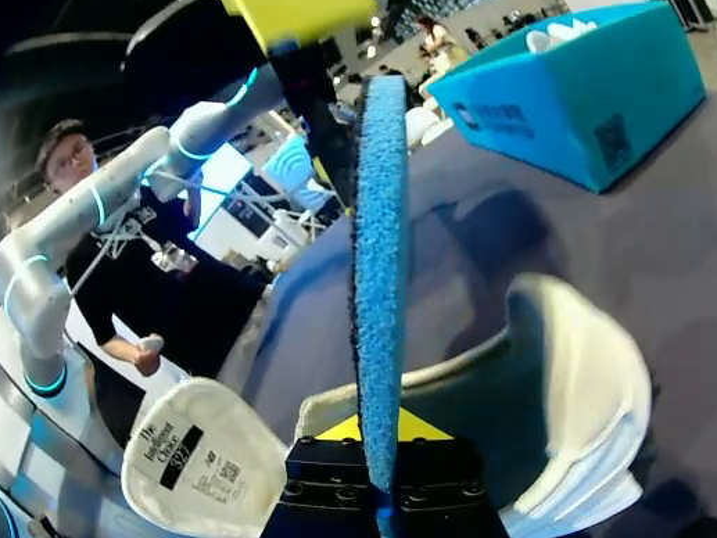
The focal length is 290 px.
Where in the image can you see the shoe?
(555, 391)

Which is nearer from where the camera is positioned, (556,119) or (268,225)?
(556,119)

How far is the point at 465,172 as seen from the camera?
430 millimetres

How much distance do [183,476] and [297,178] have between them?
10.704 ft

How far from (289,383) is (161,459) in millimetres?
323

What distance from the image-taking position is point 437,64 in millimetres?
2192

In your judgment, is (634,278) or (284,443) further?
(284,443)

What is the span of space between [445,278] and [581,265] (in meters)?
0.14

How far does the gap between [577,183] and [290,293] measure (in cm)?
63.0

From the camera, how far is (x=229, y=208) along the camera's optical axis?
433.0 cm

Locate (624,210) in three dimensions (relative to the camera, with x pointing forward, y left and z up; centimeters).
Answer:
(16.5, -21.8, 5.9)

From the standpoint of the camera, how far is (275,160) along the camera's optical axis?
3.02 metres

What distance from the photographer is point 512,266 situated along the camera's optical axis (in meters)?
0.23

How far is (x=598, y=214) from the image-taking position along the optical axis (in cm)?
18.7

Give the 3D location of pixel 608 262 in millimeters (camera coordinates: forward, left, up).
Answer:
(156, -181, 11)

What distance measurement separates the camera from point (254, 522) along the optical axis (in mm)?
105

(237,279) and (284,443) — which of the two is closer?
(284,443)

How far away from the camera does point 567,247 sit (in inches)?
7.69

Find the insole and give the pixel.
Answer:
[379,254]
